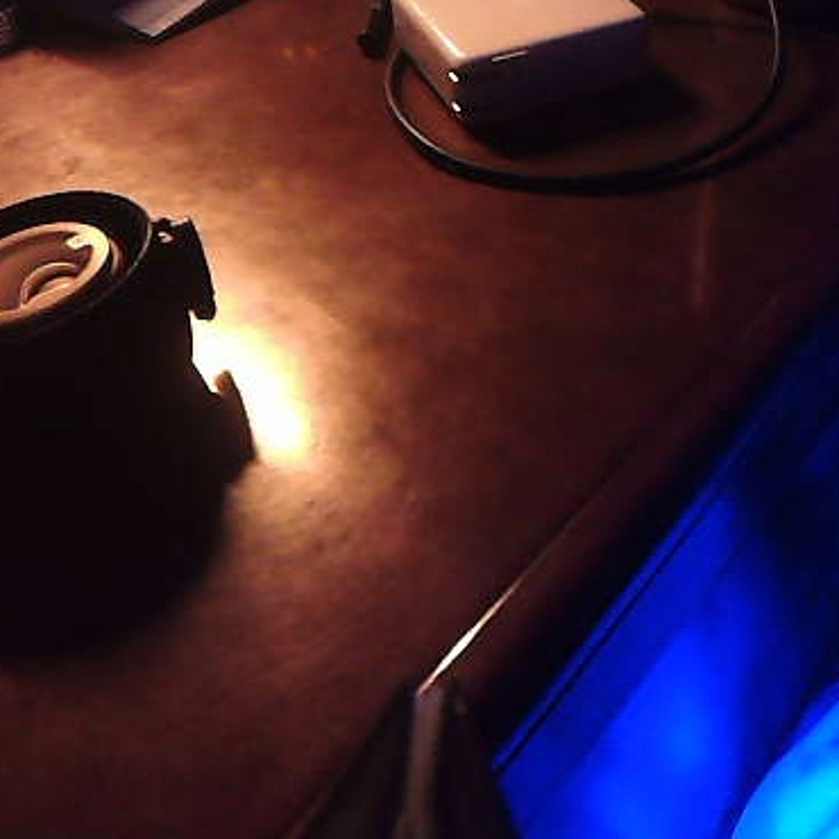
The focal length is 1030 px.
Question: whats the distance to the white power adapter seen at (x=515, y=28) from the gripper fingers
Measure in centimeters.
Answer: Estimated at 31 centimeters.

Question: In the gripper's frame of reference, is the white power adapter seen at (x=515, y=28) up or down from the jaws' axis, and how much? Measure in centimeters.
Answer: It's 3 centimeters down in the gripper's frame.

